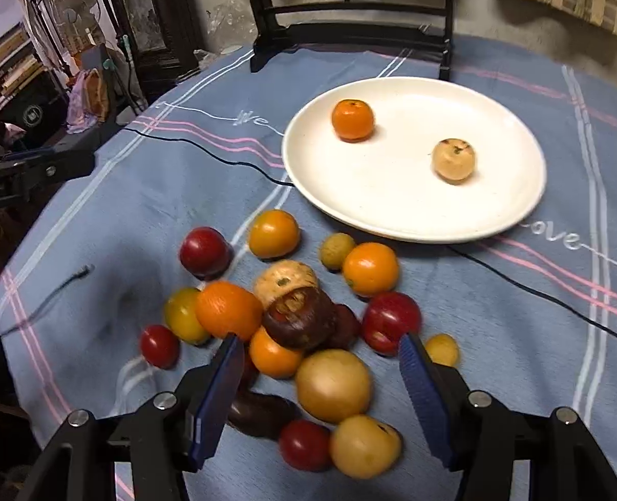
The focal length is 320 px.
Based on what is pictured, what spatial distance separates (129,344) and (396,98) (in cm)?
38.7

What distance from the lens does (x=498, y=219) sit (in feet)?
0.709

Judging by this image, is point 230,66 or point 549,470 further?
point 230,66

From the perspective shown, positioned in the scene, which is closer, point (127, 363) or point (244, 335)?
point (244, 335)

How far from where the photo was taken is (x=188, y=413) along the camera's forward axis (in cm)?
7.0

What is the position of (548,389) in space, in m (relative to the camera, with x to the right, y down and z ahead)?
(0.160, 0.093, 0.150)

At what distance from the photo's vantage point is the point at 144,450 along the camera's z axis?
5.4 centimetres

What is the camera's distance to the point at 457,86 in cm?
31.4

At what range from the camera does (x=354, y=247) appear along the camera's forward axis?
232 mm

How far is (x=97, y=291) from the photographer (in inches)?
10.75

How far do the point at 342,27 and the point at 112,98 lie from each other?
5.815ft

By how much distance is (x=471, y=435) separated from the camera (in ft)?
0.202

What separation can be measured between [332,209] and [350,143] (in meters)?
0.122

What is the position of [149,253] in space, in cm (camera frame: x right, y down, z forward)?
(-16.0, 0.2, 28.7)

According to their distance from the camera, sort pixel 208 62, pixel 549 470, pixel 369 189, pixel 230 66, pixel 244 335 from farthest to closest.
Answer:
pixel 208 62, pixel 230 66, pixel 369 189, pixel 244 335, pixel 549 470

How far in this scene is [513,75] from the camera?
364 millimetres

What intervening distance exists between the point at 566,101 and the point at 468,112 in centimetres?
20.2

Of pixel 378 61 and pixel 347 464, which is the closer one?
pixel 347 464

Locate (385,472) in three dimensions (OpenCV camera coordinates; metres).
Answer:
(0.045, 0.132, 0.150)

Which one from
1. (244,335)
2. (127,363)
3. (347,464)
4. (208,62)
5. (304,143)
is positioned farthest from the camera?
(208,62)

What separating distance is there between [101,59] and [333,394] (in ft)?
7.015

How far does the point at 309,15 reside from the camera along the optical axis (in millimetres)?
1055

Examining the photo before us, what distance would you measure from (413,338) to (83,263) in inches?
14.24
